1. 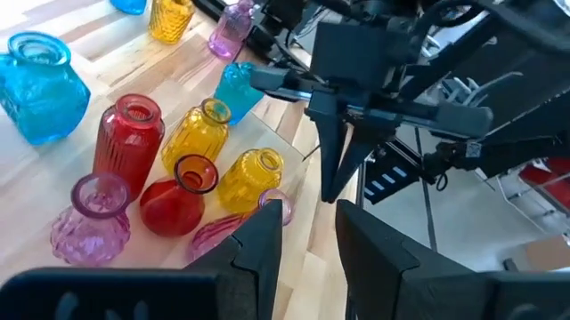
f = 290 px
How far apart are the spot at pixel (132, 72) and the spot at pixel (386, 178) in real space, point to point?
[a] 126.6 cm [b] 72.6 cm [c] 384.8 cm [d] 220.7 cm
b
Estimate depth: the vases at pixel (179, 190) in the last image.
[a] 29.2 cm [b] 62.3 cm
a
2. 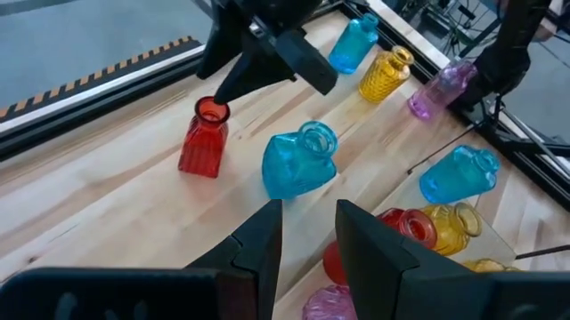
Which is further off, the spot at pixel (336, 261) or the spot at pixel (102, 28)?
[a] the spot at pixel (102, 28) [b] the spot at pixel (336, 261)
a
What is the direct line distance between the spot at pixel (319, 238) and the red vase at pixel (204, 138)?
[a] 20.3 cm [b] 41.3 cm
a
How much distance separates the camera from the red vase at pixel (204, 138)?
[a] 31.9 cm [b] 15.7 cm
a
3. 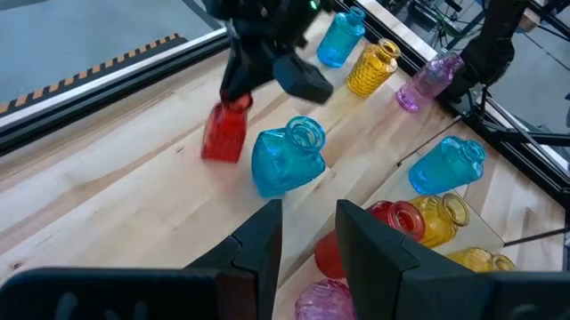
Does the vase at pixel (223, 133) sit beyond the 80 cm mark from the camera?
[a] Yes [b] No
b
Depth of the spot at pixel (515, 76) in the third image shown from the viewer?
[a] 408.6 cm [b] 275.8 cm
b
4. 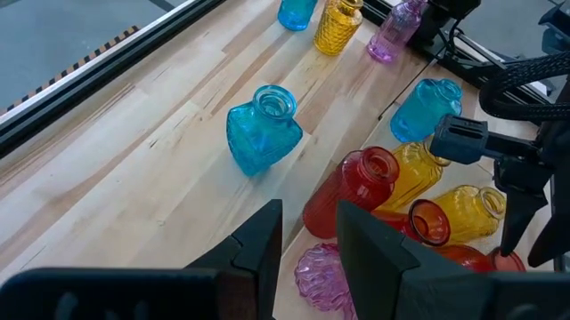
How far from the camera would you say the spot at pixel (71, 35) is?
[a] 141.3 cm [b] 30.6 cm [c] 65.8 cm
a
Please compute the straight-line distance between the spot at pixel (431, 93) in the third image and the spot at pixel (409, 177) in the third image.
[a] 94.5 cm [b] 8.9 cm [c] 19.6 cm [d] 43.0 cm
c
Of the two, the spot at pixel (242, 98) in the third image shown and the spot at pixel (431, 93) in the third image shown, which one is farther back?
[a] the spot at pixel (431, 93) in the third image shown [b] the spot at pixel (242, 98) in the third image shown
a
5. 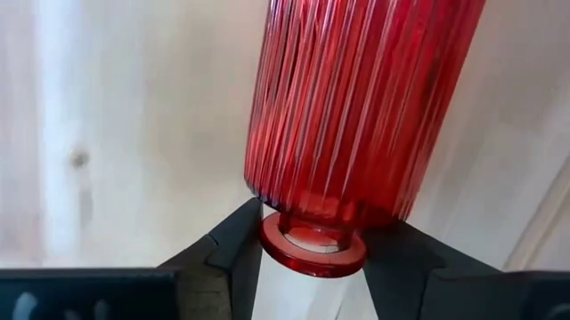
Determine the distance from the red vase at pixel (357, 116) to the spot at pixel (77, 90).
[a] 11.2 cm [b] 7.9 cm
a
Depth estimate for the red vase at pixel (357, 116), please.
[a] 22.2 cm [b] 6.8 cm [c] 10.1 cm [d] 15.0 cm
b
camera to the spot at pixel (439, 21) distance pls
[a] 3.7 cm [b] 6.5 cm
b
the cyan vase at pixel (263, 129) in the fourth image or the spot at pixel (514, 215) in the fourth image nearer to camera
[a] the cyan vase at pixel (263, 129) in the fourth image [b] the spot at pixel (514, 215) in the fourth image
b
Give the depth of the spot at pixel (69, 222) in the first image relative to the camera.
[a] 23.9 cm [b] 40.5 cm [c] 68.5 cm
a
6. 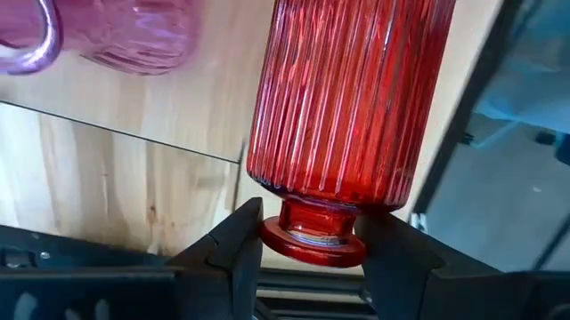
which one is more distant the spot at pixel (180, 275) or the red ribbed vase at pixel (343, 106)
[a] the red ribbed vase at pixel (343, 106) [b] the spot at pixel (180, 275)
a
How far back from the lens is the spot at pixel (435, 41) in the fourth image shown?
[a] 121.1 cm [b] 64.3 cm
b
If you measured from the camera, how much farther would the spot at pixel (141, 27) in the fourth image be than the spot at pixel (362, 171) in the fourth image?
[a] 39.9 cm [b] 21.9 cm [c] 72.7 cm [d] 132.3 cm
d
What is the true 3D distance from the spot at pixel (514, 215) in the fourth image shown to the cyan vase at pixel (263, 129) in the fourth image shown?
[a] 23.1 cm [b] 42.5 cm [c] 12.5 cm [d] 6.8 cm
a
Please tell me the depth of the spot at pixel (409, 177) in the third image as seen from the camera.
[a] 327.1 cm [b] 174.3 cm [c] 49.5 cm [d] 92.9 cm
c
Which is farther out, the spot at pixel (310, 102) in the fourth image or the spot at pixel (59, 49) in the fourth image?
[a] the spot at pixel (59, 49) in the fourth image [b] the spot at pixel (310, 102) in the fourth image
a
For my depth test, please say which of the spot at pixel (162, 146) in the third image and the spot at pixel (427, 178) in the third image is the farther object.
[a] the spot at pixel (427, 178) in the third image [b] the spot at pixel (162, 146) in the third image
a
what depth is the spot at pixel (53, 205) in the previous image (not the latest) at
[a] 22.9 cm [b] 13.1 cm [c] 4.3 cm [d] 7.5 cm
b
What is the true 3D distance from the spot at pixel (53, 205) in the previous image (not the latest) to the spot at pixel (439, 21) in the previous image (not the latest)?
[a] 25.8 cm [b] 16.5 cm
b
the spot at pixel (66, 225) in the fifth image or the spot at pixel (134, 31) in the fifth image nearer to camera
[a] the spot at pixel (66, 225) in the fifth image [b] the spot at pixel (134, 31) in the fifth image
b
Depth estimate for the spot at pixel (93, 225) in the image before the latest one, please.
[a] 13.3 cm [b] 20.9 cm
a
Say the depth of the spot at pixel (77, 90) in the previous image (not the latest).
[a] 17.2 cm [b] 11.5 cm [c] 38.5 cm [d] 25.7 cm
b
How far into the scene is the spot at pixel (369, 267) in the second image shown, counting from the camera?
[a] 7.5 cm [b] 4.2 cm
a
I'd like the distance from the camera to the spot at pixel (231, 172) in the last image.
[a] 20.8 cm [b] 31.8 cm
b
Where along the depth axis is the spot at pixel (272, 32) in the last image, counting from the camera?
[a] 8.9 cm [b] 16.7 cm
a
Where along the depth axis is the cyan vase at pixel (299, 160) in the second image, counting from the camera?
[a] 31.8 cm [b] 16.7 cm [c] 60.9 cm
a
